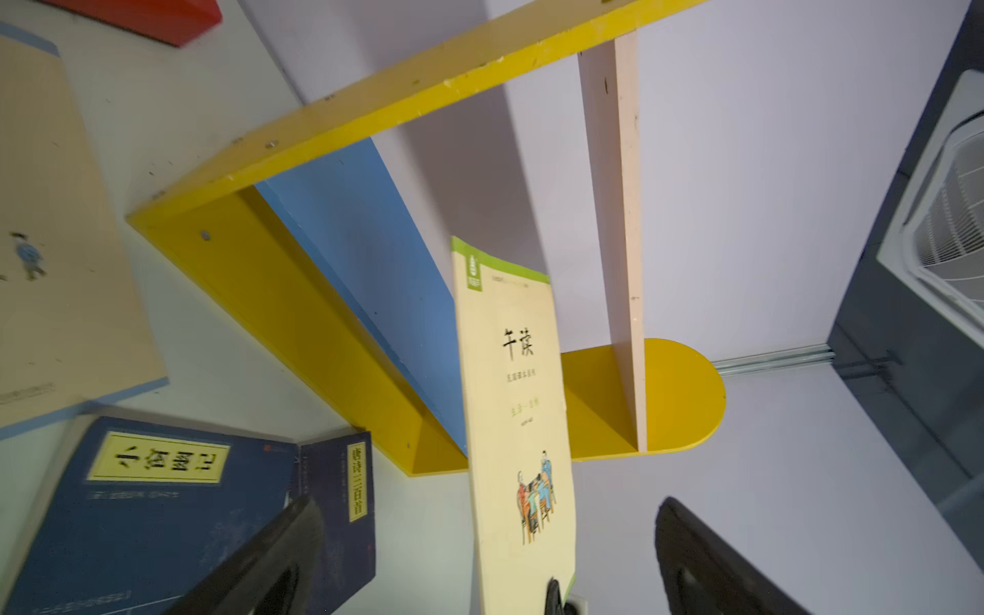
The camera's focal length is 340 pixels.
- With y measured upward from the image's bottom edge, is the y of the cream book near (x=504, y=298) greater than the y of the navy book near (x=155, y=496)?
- yes
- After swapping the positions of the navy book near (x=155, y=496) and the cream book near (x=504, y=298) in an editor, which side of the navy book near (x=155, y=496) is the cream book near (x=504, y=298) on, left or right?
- left
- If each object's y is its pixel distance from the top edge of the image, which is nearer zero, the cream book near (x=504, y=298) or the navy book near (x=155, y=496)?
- the cream book
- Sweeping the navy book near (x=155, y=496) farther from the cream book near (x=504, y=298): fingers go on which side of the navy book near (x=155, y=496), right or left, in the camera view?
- right
